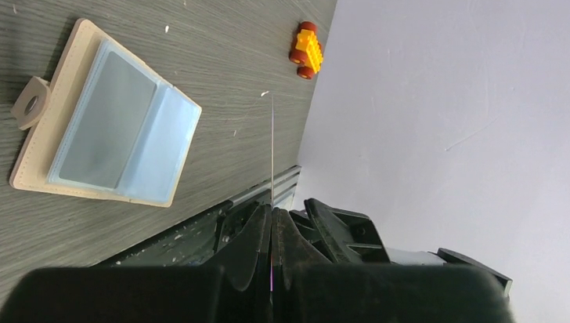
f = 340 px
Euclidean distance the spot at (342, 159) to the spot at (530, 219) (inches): 15.5
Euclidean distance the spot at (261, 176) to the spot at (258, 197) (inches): 1.5
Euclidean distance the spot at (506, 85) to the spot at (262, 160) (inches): 19.6
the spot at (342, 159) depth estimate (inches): 30.9
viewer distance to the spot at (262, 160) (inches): 22.3
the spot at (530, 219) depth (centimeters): 68.3
